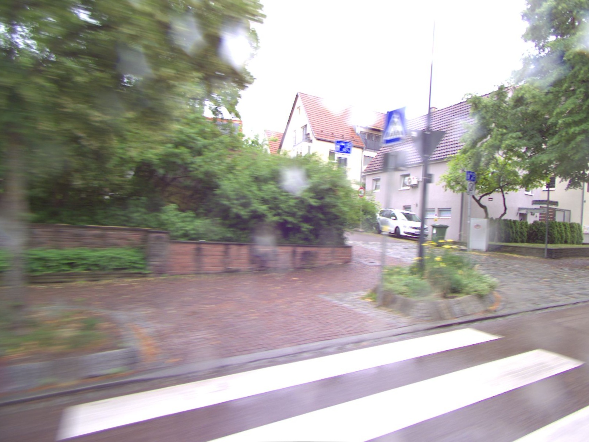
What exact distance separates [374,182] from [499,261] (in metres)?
17.3

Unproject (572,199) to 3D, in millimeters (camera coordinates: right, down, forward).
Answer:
(21143, -1569, 26894)

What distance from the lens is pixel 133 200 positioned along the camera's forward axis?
9.65m

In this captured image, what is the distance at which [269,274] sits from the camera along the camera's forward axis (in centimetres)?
932

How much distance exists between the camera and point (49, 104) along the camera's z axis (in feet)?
14.8

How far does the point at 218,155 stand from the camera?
10.6 metres

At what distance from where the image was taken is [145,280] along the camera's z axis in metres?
8.07

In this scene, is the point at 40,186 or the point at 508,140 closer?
the point at 40,186

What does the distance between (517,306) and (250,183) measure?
6652mm

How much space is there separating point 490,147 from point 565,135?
2589mm

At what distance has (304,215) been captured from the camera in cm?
1059

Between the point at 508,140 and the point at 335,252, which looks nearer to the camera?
the point at 335,252

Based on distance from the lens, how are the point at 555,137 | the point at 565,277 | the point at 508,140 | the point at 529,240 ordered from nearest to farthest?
the point at 565,277
the point at 555,137
the point at 508,140
the point at 529,240

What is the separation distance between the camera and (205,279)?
8540 millimetres

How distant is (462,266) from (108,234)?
8.32m

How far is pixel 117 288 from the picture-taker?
7237 millimetres

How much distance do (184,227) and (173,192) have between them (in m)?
3.44

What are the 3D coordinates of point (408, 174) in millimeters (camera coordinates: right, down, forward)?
(8150, -3178, 25613)

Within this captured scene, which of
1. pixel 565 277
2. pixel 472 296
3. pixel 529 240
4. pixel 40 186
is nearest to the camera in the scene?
pixel 472 296

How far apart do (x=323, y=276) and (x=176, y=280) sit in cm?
347

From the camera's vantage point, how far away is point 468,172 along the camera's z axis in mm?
15893

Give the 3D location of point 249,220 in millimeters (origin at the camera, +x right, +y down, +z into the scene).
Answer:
(-1182, -18, 9607)

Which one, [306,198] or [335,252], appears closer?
[306,198]
